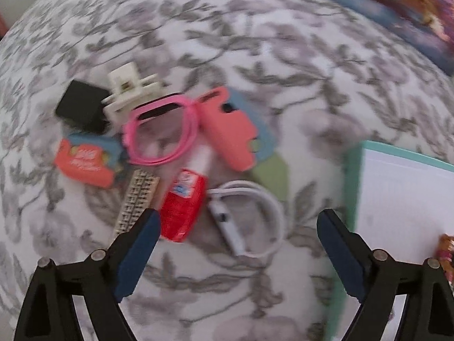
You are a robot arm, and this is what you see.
From the camera's view, a person staring at the black block near <81, 106> hears 'look at the red tube'. Which way do they turn, left or right? Return JSON.
Answer: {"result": "right"}
Stitching this image onto the left end of a panorama, would the white clip sit nearer the stitch line than the far edge? Return JSON.
Answer: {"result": "no"}
In the camera's image, would moving the black block near <81, 106> straight to the left head it toward the red tube? Return JSON.
Answer: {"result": "no"}
